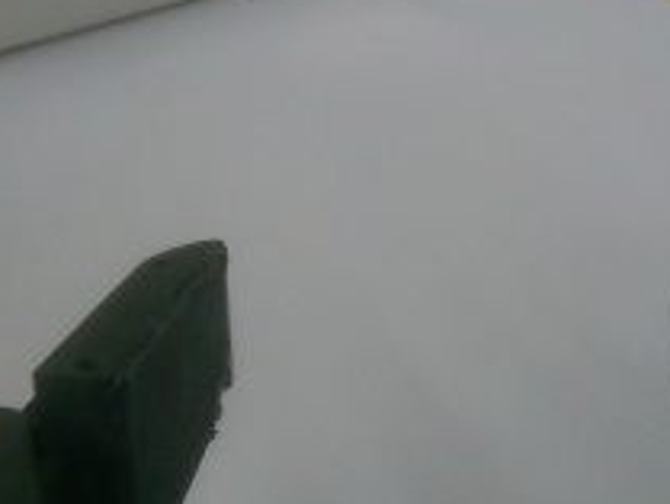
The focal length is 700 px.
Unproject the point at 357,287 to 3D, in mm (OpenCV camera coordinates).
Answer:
(8, 12, 247)

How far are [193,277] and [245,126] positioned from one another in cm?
23.7

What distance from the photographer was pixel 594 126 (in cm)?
31.0

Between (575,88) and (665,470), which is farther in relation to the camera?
(575,88)

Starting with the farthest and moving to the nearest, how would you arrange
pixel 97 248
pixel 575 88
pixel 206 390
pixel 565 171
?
pixel 575 88
pixel 565 171
pixel 97 248
pixel 206 390

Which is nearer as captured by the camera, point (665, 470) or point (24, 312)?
point (665, 470)

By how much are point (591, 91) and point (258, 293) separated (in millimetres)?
196

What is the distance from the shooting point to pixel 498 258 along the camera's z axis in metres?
0.255

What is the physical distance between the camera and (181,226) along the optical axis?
0.270 meters

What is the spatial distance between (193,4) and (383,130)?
0.499ft

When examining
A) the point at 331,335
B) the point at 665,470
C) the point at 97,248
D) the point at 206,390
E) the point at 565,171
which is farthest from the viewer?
the point at 565,171

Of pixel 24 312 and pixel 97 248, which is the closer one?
pixel 24 312

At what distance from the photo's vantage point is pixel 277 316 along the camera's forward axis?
0.239 metres

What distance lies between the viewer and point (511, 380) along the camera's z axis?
0.218 meters

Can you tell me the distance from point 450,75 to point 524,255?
124 millimetres

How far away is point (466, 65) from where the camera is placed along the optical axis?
347mm

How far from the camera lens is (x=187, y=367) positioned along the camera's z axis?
80 mm

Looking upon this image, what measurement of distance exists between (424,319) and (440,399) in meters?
0.032

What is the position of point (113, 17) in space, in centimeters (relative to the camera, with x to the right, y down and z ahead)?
(-11.4, -12.2, 37.0)

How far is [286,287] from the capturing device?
0.248 metres

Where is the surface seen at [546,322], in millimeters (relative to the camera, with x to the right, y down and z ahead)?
(73, 24, 234)

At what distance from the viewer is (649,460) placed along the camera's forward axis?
7.76 inches

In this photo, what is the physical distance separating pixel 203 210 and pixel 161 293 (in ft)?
0.651
